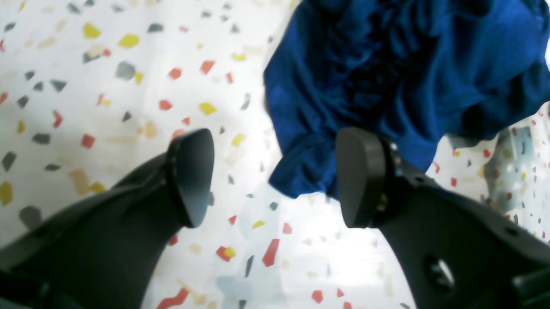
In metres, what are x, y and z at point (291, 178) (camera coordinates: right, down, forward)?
(0.009, 0.016, 0.176)

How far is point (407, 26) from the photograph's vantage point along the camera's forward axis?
171mm

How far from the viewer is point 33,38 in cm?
15.7

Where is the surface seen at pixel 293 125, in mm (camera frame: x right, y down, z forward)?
(11, -26, 191)

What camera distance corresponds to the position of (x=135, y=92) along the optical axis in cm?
16.9

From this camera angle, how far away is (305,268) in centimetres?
18.0

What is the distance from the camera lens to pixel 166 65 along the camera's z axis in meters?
0.176

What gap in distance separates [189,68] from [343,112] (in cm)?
12.7

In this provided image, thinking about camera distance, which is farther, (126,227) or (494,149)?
(494,149)

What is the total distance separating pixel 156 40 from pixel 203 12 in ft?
0.145

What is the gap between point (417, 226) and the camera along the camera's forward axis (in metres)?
0.071

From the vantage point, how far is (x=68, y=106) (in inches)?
6.20

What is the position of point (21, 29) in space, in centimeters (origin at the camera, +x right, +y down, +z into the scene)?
(-17.8, -8.8, 15.6)

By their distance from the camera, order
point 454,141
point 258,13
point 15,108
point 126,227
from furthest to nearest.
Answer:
point 454,141 → point 258,13 → point 15,108 → point 126,227

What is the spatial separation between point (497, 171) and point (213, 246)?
279mm

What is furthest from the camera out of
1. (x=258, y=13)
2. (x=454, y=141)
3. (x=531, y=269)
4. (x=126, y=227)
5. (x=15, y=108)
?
(x=454, y=141)

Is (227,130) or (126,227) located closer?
(126,227)

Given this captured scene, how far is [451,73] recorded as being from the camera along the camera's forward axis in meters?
0.176

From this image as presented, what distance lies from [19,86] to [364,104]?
248 mm

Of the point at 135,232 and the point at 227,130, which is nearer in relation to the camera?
the point at 135,232

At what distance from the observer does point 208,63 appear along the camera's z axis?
0.602ft

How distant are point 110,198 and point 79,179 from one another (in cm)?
12.9

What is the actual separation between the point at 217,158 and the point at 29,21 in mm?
160
